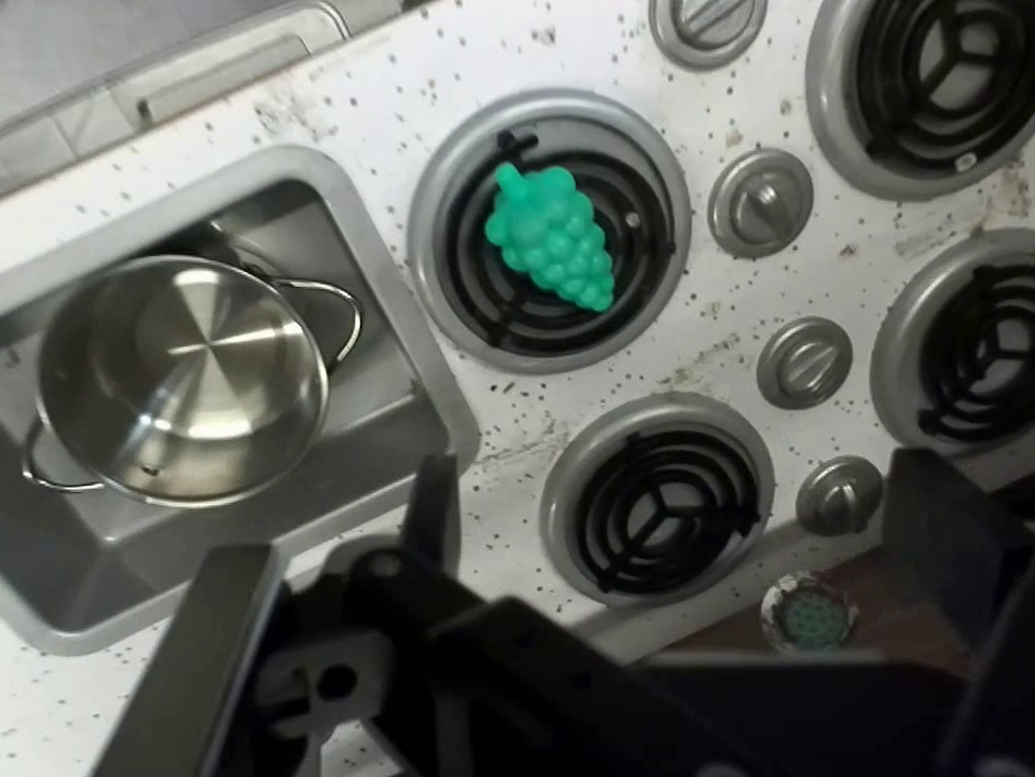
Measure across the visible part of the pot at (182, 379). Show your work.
Actual size: about 12.6 cm
Edges: (54, 317), (310, 445)
Apparent size = sqrt((310 - 54)^2 + (445 - 317)^2) = 286 px
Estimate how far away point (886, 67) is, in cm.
35.7
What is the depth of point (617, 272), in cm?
35.4
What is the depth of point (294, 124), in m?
0.328
